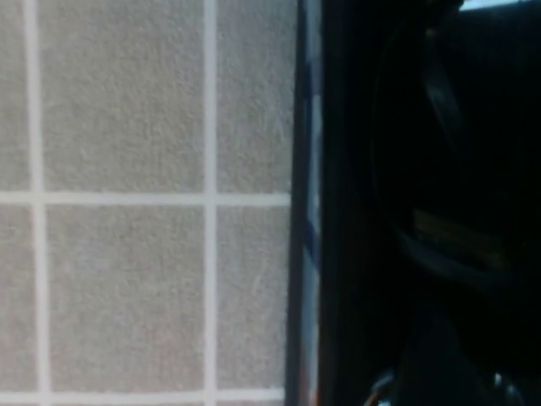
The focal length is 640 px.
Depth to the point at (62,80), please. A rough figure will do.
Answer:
I'd say 15cm.
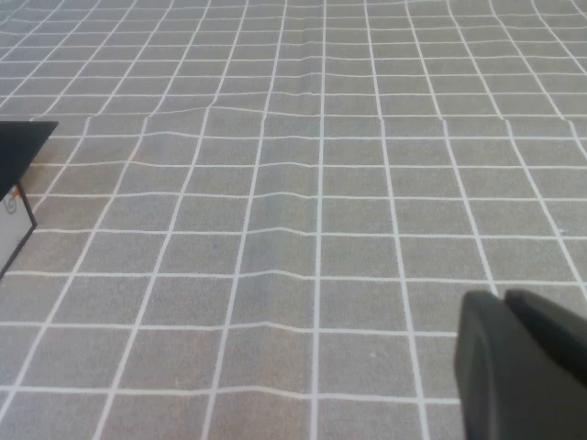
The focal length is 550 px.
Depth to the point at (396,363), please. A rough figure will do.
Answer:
I'd say 27cm.
